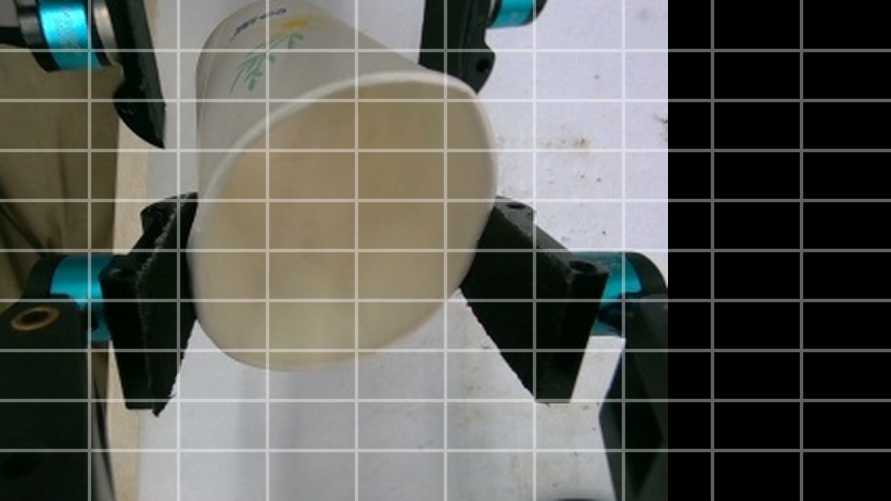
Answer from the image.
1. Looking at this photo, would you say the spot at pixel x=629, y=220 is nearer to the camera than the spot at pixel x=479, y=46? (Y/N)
N
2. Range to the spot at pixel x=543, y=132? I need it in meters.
approximately 0.23 metres
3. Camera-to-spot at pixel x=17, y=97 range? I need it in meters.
approximately 0.28 metres
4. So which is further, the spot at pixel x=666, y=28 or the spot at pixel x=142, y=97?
the spot at pixel x=666, y=28
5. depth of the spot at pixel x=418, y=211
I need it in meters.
approximately 0.11 metres
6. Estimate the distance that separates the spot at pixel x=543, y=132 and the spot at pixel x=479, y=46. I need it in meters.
approximately 0.14 metres
